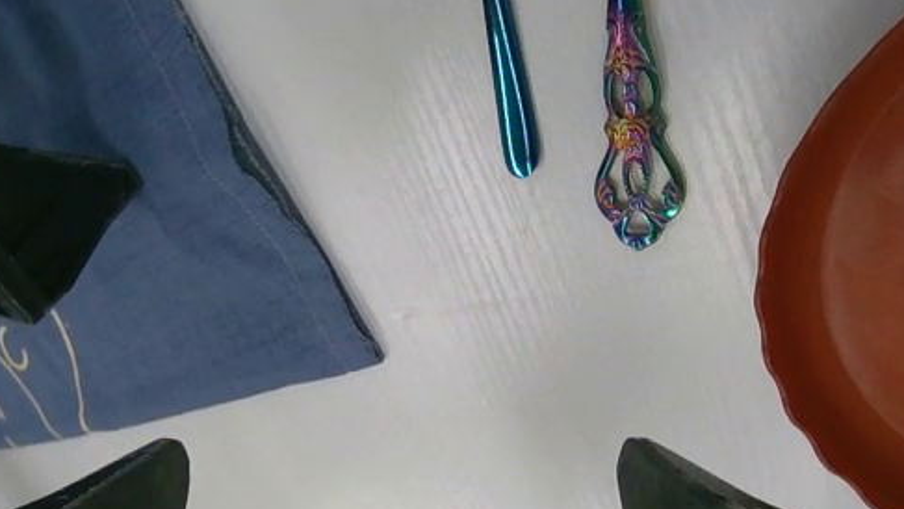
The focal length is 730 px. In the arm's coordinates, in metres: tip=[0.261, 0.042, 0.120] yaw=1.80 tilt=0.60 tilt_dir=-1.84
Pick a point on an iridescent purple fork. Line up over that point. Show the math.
Iridescent purple fork: pixel (639, 207)
Where the gripper would land: (587, 245)
Error right in the image ~ 0.014 m
Error up in the image ~ 0.016 m
Image right, in the arm's axes = (cos(yaw), sin(yaw)) = (cos(1.80), sin(1.80)) = (-0.227, 0.974)
Image up, in the arm's axes = (-sin(yaw), cos(yaw)) = (-0.974, -0.227)
Move = error right * image right + error up * image up = 0.014 * (-0.227, 0.974) + 0.016 * (-0.974, -0.227) = (-0.019, 0.010) m
Goal = tip + move = (0.261, 0.042) + (-0.019, 0.010) = (0.242, 0.052) m
Distance to move = sqrt((-0.019)**2 + 0.010**2) = 0.021 m
Lined up already (within 0.02 m)? 0.021 >= 0.02, so no
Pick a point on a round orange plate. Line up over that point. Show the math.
Round orange plate: pixel (888, 238)
Where the gripper would land: (587, 245)
Error right in the image ~ 0.077 m
Error up in the image ~ 0.023 m
Image right, in the arm's axes = (cos(yaw), sin(yaw)) = (cos(1.80), sin(1.80)) = (-0.227, 0.974)
Image up, in the arm's axes = (-sin(yaw), cos(yaw)) = (-0.974, -0.227)
Move = error right * image right + error up * image up = 0.077 * (-0.227, 0.974) + 0.023 * (-0.974, -0.227) = (-0.040, 0.070) m
Goal = tip + move = (0.261, 0.042) + (-0.040, 0.070) = (0.221, 0.112) m
Distance to move = sqrt((-0.040)**2 + 0.070**2) = 0.081 m
Lined up already (within 0.02 m)? 0.081 >= 0.02, so no
